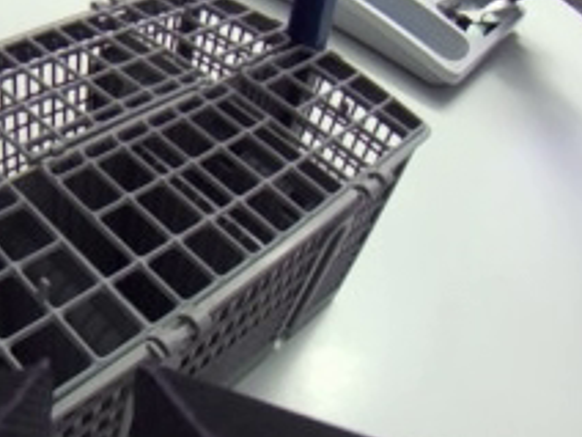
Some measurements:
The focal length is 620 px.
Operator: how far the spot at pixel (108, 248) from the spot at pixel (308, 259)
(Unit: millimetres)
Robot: Around 83 millimetres.
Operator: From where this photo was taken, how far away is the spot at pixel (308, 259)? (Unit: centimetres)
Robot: About 23.5 centimetres from the camera.
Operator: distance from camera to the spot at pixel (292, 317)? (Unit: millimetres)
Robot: It's 279 millimetres away.
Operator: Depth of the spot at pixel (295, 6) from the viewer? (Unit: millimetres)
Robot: 276 millimetres.
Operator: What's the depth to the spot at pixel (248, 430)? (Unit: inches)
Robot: I'd say 2.8 inches.
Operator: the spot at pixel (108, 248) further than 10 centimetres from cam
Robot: yep
